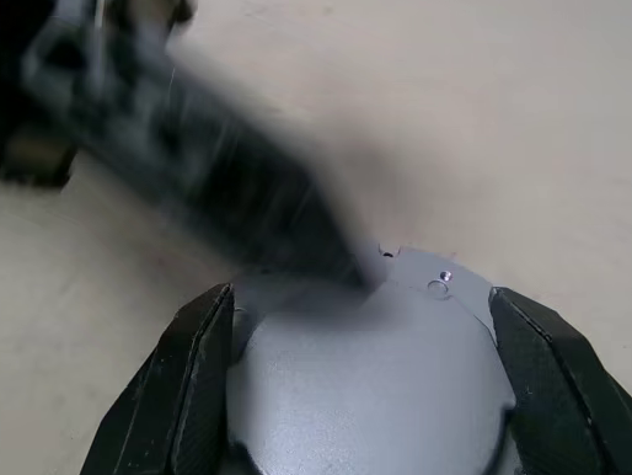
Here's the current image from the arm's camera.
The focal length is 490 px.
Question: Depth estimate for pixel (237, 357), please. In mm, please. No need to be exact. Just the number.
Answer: 97

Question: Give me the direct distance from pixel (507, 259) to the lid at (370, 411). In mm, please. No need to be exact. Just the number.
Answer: 92

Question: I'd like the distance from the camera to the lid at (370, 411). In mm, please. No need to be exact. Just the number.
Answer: 89

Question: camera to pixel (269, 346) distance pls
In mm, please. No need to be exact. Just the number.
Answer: 99

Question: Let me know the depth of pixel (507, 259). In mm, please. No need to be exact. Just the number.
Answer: 160

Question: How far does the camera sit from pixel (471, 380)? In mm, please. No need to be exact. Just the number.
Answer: 93

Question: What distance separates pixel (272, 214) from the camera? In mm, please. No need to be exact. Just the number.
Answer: 95

